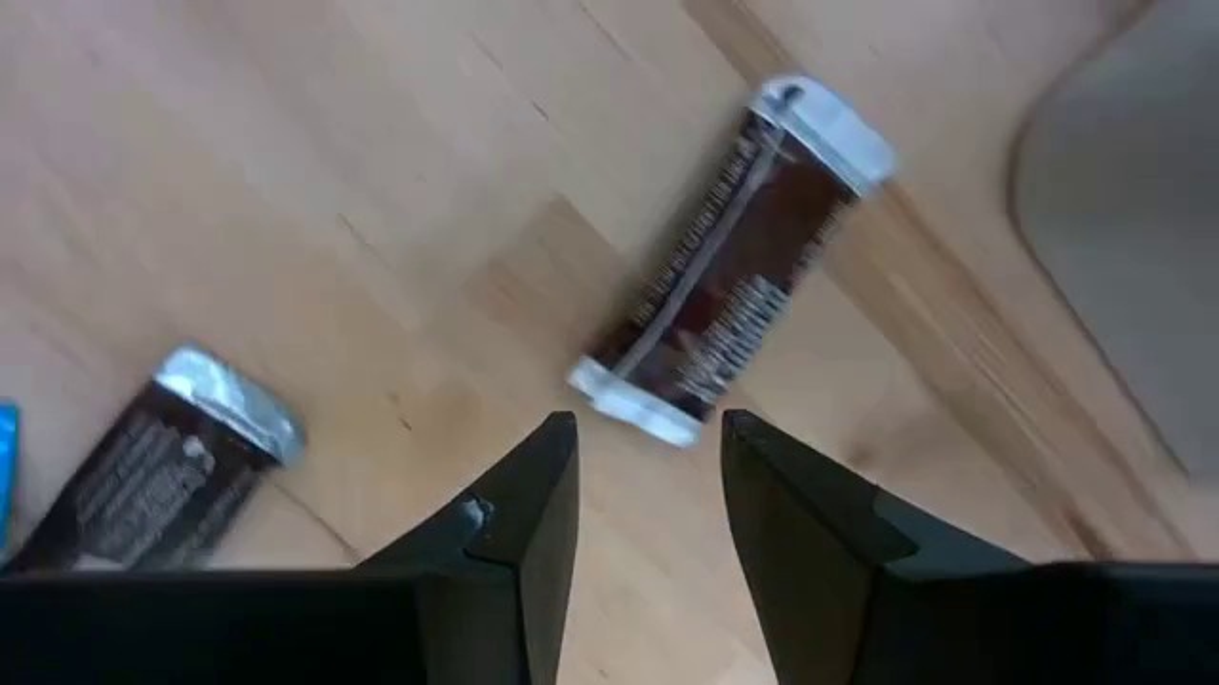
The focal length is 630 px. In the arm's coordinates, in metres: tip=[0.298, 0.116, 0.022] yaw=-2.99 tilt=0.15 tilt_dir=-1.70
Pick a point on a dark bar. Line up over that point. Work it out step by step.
Dark bar: pixel (734, 267)
Going straight down, the gripper lands at: (651, 400)
Offset right in the image ~ 0.017 m
Offset up in the image ~ 0.029 m
Image right, in the arm's axes = (cos(yaw), sin(yaw)) = (cos(-2.99), sin(-2.99)) = (-0.989, -0.151)
Image up, in the arm's axes = (-sin(yaw), cos(yaw)) = (0.151, -0.989)
Move = offset right * image right + offset up * image up = 0.017 * (-0.989, -0.151) + 0.029 * (0.151, -0.989) = (-0.012, -0.031) m
Target = tip + move = (0.298, 0.116) + (-0.012, -0.031) = (0.286, 0.085) m
Length of the move = sqrt((-0.012)**2 + (-0.031)**2) = 0.033 m
Lined up already (within 0.02 m)? 0.033 >= 0.02, so no
